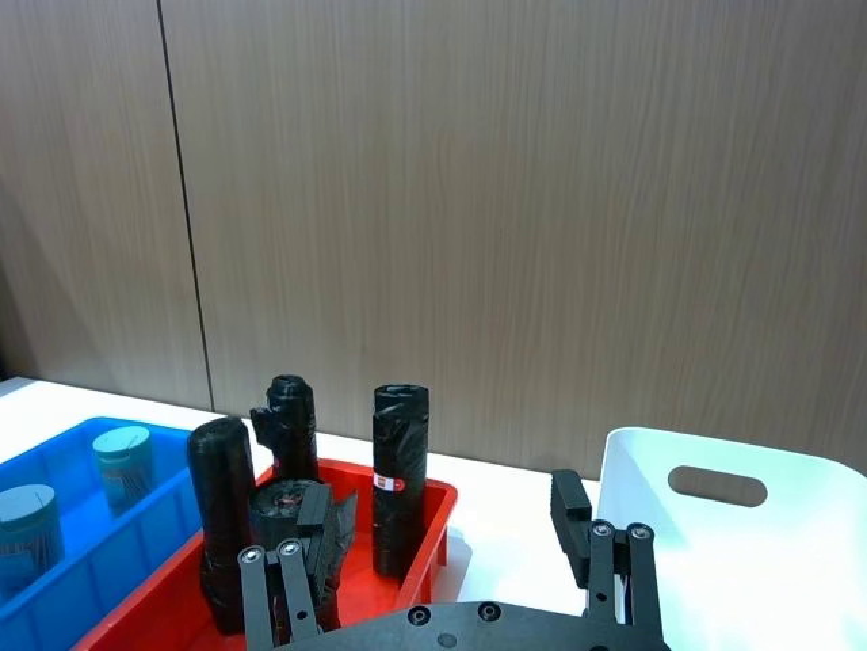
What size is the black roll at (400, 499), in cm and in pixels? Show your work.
Physical span ~ 16.2 cm
Edge pixels: (400, 385), (400, 578)
Span in pixels = 578 - 385 = 193 px
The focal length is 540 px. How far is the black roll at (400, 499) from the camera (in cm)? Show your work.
Depth = focal length * physical span / span in pixels = 540 * 16.2 / 193 = 45.3 cm
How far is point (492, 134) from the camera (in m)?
0.526
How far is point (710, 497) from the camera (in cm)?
56.4
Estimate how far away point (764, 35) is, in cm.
43.6
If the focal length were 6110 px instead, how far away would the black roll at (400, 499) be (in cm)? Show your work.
Depth = focal length * physical span / span in pixels = 6110 * 16.2 / 193 = 512.9 cm
